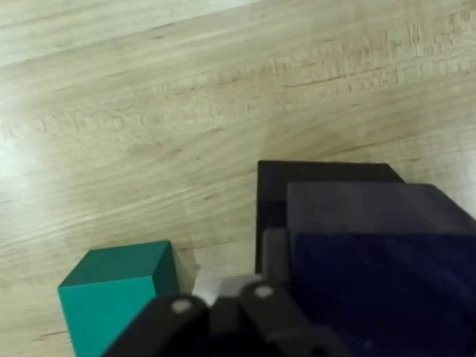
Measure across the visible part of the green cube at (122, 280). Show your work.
Physical size ≈ 6.3 cm
Edge pixels: (67, 328), (169, 241)
Apparent size = √((169 − 67)² + (328 − 241)²) = 134 px
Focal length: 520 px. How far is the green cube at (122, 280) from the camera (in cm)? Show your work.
Distance = focal length × physical size / apparent size = 520 × 6.3 / 134 = 24.4 cm
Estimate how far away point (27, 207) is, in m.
0.272
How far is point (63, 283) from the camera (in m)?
0.239
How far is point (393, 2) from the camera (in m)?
0.242
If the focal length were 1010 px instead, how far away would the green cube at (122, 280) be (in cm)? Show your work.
Distance = focal length × physical size / apparent size = 1010 × 6.3 / 134 = 47.5 cm
